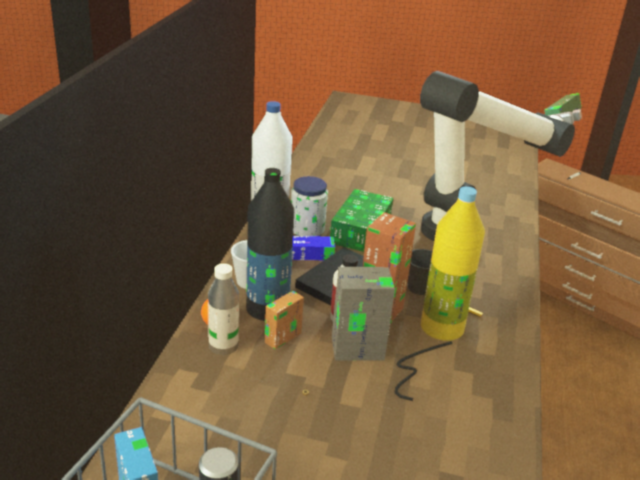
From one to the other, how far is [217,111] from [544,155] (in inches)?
98.88

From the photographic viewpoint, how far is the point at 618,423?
2651mm

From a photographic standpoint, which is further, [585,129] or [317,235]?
[585,129]

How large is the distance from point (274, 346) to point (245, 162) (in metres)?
1.413

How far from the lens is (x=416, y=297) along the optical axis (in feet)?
5.270

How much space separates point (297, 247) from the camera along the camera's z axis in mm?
1680

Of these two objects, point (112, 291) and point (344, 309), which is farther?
point (112, 291)

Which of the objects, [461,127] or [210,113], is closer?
[461,127]

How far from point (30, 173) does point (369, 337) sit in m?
0.692

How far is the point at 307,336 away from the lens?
1.472 m

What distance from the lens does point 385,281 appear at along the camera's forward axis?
1356 mm

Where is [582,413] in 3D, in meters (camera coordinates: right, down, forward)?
(0.930, 0.615, 2.682)

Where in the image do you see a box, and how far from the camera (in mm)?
(564,105), 2097 mm

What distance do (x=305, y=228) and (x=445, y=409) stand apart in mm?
598

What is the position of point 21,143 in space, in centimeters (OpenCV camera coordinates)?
(-53.0, -17.1, 134.4)

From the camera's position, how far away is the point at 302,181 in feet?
5.747

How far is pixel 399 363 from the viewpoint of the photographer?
4.640ft

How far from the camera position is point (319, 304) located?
156.3 centimetres
